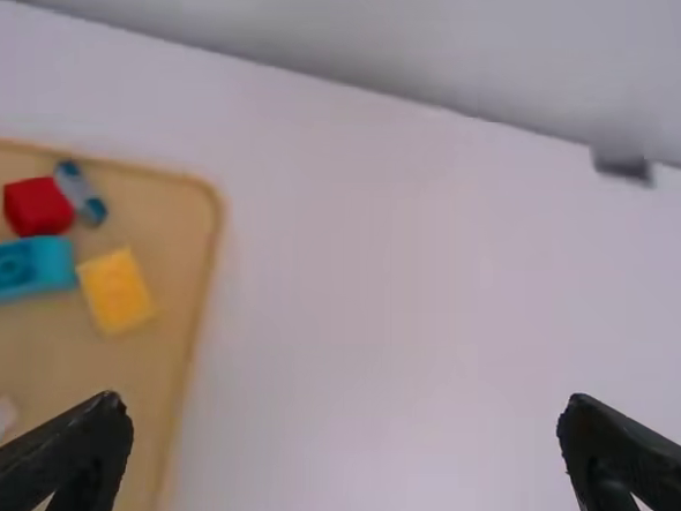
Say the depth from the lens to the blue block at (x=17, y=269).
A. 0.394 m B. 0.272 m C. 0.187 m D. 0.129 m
B.
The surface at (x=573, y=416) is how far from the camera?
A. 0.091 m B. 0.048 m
A.
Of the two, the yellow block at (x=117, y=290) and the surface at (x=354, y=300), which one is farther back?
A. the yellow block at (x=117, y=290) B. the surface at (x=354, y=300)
B.
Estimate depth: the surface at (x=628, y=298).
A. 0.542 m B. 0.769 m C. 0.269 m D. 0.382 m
D.
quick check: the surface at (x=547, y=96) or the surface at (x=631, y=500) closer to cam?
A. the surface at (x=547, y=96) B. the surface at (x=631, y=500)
B.
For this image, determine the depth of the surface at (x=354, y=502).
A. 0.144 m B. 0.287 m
B.
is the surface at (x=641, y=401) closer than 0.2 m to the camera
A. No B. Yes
A.
